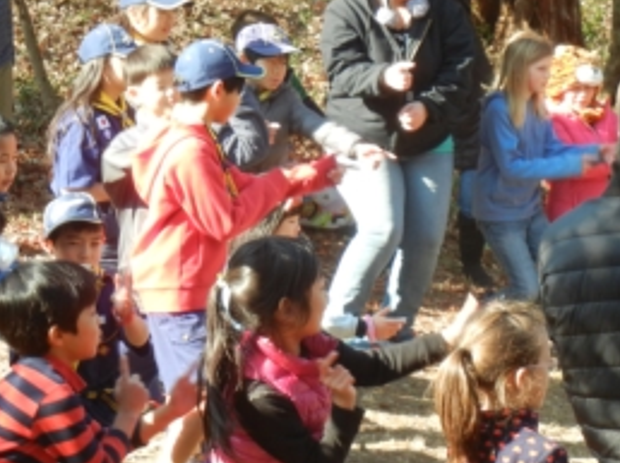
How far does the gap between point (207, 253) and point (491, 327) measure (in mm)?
1940

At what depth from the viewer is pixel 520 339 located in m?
4.31

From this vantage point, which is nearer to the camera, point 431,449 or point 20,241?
point 431,449

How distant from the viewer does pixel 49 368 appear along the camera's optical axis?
4.64 metres

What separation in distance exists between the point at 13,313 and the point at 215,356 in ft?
1.67

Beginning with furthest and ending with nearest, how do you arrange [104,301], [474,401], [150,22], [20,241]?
[20,241], [150,22], [104,301], [474,401]

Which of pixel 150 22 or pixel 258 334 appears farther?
pixel 150 22

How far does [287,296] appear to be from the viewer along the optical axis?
458 cm

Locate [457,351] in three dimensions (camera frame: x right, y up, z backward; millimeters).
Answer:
(347, -283, -4348)

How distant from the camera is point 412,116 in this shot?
7.61 m

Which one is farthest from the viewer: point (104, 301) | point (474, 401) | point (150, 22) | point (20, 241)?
point (20, 241)

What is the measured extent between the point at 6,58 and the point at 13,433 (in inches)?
134

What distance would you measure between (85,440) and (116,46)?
2.53 metres

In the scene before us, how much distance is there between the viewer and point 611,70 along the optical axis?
36.5 feet

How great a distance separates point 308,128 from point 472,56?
0.94 m

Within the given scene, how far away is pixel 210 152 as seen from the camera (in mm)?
5926

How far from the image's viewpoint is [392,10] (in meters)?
7.93

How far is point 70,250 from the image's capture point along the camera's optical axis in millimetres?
5642

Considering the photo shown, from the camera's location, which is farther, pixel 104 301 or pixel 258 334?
pixel 104 301

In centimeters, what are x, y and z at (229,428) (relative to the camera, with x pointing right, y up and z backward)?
(-20, -48, -460)

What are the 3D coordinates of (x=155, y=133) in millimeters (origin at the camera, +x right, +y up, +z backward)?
(-517, 331, -6233)

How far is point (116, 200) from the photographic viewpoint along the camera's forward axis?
6.65 m

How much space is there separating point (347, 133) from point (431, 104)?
0.81 m
